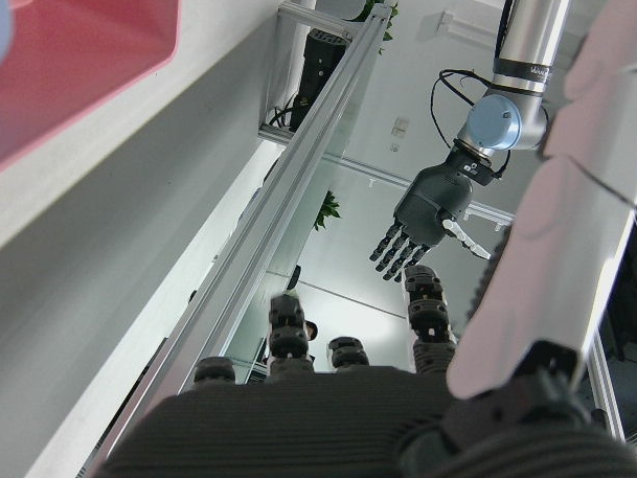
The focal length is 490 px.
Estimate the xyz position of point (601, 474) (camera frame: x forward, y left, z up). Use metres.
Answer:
(0.081, -0.048, -0.040)

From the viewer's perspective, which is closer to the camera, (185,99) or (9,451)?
(9,451)

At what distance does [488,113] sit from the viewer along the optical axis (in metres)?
0.78

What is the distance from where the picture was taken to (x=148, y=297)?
0.78 metres

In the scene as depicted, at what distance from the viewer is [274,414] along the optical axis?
0.330ft

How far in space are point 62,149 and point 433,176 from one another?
0.66m

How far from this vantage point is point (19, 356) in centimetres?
47.8

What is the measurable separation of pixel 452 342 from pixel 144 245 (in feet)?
1.89

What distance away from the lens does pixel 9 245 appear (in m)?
0.41

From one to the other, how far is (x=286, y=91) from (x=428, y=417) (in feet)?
4.09

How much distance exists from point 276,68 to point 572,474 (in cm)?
111.8

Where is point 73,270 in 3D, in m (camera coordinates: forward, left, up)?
(0.527, 0.267, -0.034)

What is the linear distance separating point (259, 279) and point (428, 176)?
569mm

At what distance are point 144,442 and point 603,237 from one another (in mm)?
98

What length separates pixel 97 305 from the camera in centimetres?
61.3

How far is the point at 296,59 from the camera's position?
125.1 cm

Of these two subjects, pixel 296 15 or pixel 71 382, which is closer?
pixel 71 382

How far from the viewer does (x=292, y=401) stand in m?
0.10

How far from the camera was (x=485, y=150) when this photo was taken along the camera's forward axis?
875 mm

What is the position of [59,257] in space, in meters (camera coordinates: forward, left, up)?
(0.491, 0.264, -0.019)

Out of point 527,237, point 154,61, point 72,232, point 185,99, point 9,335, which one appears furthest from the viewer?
point 185,99

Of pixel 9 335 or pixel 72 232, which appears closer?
pixel 9 335

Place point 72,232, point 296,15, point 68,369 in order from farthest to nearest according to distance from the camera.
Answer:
point 296,15 → point 68,369 → point 72,232
